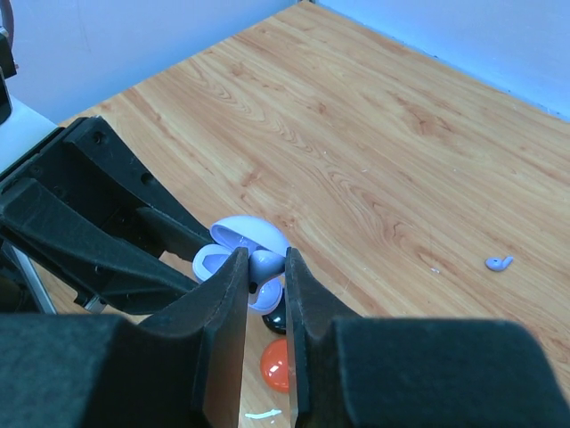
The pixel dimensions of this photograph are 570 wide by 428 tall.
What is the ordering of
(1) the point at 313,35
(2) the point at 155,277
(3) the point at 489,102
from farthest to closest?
(1) the point at 313,35
(3) the point at 489,102
(2) the point at 155,277

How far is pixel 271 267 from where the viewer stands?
14.1 centimetres

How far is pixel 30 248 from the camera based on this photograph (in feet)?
0.580

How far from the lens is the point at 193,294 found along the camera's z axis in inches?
3.73

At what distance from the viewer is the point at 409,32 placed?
0.670 meters

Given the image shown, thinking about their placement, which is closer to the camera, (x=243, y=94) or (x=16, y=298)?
(x=16, y=298)

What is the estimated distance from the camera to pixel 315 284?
10.2cm

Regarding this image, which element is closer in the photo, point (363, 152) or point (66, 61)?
point (363, 152)

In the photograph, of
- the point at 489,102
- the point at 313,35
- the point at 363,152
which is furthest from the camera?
the point at 313,35

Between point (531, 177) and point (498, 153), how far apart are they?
0.054m

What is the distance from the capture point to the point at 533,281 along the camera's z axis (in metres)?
0.386

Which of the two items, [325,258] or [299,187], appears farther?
[299,187]

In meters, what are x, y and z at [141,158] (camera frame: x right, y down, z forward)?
(-0.214, -0.081, 0.522)

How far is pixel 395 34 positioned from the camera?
69.4cm

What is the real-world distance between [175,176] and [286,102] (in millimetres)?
224

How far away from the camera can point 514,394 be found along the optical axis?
3.0 centimetres

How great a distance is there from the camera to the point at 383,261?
0.408 metres

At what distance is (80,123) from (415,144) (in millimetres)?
452

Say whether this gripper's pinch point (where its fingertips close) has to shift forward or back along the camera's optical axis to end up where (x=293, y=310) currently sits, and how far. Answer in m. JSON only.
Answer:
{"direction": "back", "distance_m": 0.065}

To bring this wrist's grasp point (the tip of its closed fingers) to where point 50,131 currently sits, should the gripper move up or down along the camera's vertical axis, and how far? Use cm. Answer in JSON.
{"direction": "up", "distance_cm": 6.3}

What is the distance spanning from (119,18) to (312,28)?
1.195 feet

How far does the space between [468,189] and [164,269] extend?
1.387 feet

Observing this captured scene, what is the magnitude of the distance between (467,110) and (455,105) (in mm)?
19

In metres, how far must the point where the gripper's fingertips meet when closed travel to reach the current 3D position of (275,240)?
0.020

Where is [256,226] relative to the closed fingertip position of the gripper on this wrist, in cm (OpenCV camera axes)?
(-0.6, -1.2, 2.1)

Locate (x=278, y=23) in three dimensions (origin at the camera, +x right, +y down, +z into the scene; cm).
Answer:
(-0.9, -39.7, 72.8)

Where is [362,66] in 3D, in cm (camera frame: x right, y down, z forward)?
(14.5, -26.4, 62.8)
